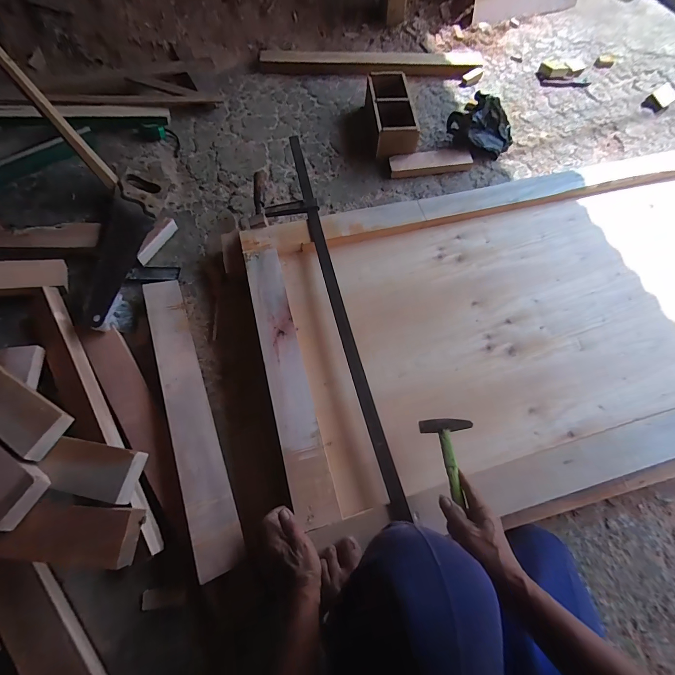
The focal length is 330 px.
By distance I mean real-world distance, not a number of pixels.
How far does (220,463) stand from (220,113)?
1121mm

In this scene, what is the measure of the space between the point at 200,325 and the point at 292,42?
1.19 meters

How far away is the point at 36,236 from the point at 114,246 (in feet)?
0.92

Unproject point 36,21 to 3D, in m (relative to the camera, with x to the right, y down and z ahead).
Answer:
(-0.990, -1.040, 1.093)

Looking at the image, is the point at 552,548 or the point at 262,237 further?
the point at 262,237

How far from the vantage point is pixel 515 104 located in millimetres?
1201

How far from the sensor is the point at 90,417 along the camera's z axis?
25.47 inches

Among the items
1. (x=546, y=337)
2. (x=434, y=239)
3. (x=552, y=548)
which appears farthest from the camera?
(x=434, y=239)

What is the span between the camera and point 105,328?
0.73 metres

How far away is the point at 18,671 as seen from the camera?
1.711 ft

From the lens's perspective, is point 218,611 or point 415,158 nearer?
point 218,611

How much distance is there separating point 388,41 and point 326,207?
2.768ft

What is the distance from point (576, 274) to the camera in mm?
836

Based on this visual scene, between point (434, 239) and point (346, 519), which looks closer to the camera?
point (346, 519)

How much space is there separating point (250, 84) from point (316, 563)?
1.47 m

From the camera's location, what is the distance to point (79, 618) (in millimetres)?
568

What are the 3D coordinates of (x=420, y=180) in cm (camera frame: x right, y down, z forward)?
(25.8, -49.2, 103.9)

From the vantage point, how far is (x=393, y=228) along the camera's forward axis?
0.84 meters

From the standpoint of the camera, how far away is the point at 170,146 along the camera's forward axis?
1054mm

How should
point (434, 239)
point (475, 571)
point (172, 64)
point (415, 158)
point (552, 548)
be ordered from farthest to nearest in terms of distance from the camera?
point (172, 64), point (415, 158), point (434, 239), point (552, 548), point (475, 571)

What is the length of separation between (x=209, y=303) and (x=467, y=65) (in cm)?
127.6

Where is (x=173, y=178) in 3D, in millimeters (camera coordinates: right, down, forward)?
(-491, -476, 997)

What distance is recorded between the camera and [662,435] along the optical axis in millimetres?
656
